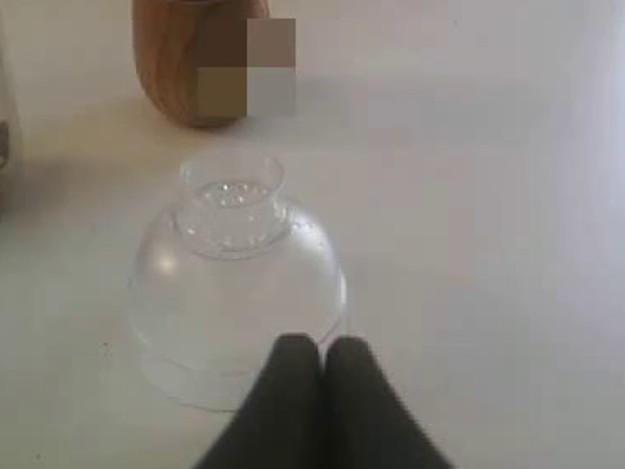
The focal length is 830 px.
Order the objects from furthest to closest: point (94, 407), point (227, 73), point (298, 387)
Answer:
point (227, 73)
point (94, 407)
point (298, 387)

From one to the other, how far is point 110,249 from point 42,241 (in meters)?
0.032

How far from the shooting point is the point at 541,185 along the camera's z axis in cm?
41.4

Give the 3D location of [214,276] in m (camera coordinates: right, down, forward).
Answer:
(-0.037, 0.016, 0.308)

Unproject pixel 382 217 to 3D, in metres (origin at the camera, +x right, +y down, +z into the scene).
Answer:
(0.033, -0.008, 0.393)

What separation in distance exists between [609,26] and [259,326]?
1.245ft

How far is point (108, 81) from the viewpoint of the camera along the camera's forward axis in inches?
19.43

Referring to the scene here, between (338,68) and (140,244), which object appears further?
(338,68)

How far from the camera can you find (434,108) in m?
0.473

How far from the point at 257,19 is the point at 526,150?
6.20 inches

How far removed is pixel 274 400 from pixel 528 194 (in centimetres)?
33.3

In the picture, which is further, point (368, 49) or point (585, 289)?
point (368, 49)

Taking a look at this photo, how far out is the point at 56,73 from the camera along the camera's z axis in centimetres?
50.0

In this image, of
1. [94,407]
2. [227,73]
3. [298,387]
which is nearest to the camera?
[298,387]

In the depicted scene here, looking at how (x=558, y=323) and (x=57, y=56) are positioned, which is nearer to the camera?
(x=558, y=323)

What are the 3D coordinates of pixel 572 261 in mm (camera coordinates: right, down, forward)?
(115, 12, 370)

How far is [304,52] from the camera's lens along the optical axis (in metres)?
0.526

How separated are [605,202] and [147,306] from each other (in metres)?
0.226

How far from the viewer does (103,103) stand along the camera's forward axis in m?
0.472

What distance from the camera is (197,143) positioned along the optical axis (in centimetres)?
44.1

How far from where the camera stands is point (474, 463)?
28.7 centimetres

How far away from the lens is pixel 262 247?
0.309 m

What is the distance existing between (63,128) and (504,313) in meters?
0.257
